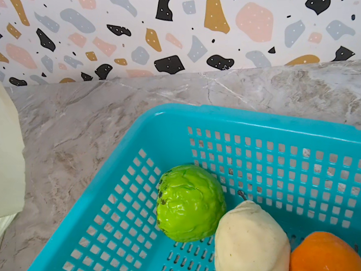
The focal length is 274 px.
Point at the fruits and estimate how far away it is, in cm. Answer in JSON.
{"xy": [251, 252], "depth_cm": 21.4}
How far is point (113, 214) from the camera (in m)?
0.272
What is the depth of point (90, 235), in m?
0.241
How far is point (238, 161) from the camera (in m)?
0.274
